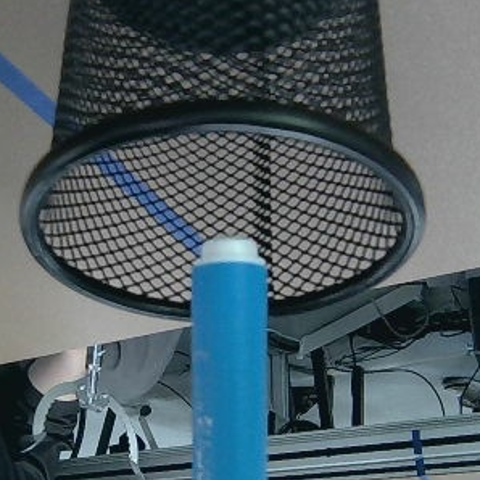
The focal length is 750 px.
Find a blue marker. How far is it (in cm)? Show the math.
Pixel: (227, 293)
Edges: (194, 479), (267, 479)
Size in pixels = 267 − 194 = 73 px
True size ≈ 1.4 cm
Distance from the camera = focal length × true size ÷ size in pixels = 750 × 1.4 ÷ 73 = 14.4 cm
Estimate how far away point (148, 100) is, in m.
0.150
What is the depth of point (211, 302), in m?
0.138
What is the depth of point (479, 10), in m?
0.231
